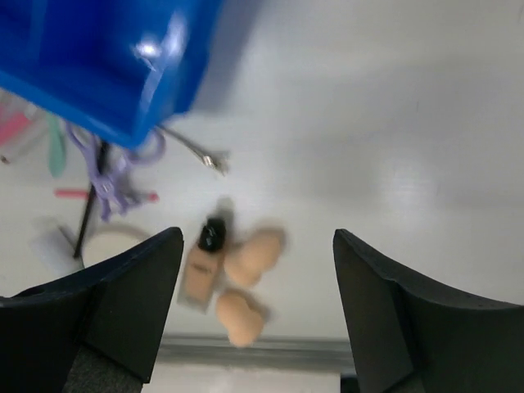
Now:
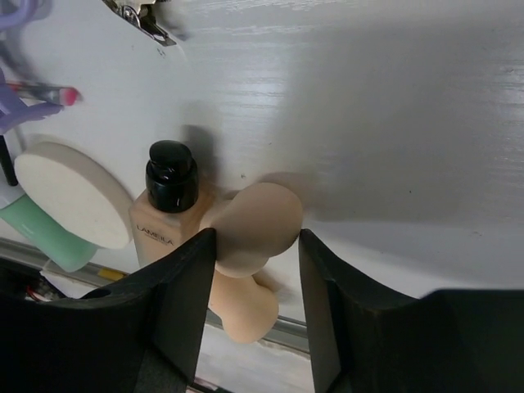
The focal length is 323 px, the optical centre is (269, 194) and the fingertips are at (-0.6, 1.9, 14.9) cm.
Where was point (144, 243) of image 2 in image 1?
[190, 276]
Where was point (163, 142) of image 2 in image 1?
[210, 217]
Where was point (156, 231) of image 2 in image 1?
[202, 265]
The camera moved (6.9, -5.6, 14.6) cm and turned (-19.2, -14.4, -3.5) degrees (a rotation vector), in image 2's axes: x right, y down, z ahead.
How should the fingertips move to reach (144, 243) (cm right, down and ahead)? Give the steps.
In image 1: (190, 276)
Lens distortion: small
With the camera's turn undone = (190, 276) rotated by (19.2, 14.4, 3.5) degrees = (273, 163)
Disparity in x = 273 - 144 = 129 px
Pixels from centre = 273 - 269 = 4 px
Depth = (focal length × move right - pixels from centre × move ahead) / disparity = (323 × 6.9 - 4 × 14.6) / 129 = (2228.7 - 58.4) / 129 = 2170.3 / 129 = 16.8 cm
Right of the camera = (x - centre x) × depth / focal length = (144 - 269) × 16.8 / 323 = -6.5 cm
Down from the camera = (y - centre y) × depth / focal length = (243 - 194) × 16.8 / 323 = 2.5 cm
From the fingertips = (right, down, depth) - fingertips = (-6.5, 2.5, 16.8) - (-0.6, 1.9, 14.9) = (-5.9, 0.6, 1.9) cm
Between the fingers? no
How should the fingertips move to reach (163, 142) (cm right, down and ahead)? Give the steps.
In image 1: (210, 217)
Lens distortion: small
With the camera's turn undone = (210, 217) rotated by (19.2, 14.4, 3.5) degrees = (294, 105)
Disparity in x = 294 - 163 = 131 px
Pixels from centre = 294 - 269 = 25 px
Depth = (focal length × move right - pixels from centre × move ahead) / disparity = (323 × 6.9 - 25 × 14.6) / 131 = (2228.7 - 365) / 131 = 1863.7 / 131 = 14.2 cm
Right of the camera = (x - centre x) × depth / focal length = (163 - 269) × 14.2 / 323 = -4.7 cm
Down from the camera = (y - centre y) × depth / focal length = (142 - 194) × 14.2 / 323 = -2.3 cm
From the fingertips = (right, down, depth) - fingertips = (-4.7, -2.3, 14.2) - (-0.6, 1.9, 14.9) = (-4.1, -4.2, -0.7) cm
Between the fingers? no
